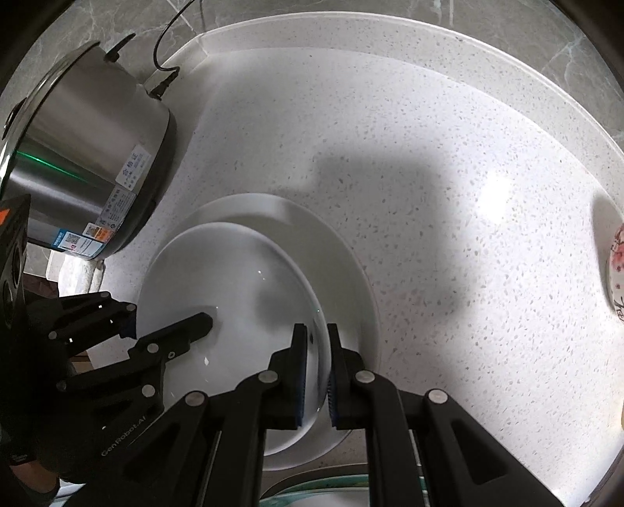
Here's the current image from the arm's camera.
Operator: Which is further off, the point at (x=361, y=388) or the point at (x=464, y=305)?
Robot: The point at (x=464, y=305).
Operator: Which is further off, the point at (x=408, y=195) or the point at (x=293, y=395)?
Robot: The point at (x=408, y=195).
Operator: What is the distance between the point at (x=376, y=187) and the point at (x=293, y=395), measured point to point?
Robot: 15.7 centimeters.
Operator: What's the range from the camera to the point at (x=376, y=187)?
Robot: 17.5 centimeters.
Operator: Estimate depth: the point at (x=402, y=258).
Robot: 16.1 centimeters.
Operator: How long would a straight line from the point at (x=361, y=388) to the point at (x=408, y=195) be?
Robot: 14.5 centimeters.
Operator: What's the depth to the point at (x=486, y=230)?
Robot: 14.6 centimeters.
